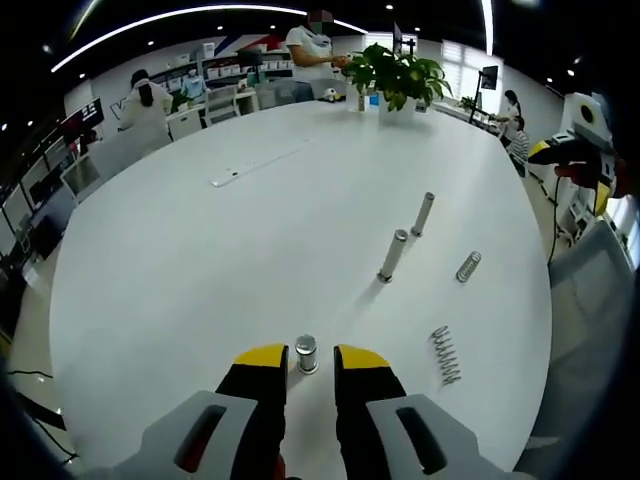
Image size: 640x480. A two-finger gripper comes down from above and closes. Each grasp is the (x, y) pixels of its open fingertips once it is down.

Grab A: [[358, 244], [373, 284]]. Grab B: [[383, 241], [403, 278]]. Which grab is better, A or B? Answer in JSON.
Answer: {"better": "B", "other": "misses"}

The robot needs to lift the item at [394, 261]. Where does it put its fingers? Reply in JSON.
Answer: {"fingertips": [[387, 245], [396, 272]]}

